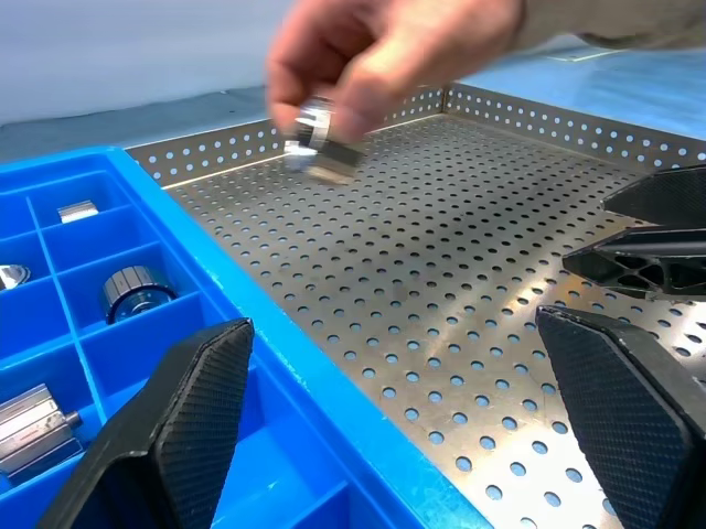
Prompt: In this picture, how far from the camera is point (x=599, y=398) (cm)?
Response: Approximately 8.0 cm.

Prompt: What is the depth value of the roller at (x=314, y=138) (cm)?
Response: Approximately 18.9 cm.

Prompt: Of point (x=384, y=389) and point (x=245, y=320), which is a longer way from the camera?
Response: Point (x=384, y=389).

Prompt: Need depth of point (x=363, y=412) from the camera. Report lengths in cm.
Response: Approximately 11.9 cm.

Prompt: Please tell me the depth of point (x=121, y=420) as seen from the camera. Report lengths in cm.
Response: Approximately 6.5 cm.

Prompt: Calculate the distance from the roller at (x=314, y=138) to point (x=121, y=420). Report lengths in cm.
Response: Approximately 14.8 cm.

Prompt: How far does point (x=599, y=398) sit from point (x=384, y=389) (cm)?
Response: Approximately 12.6 cm.

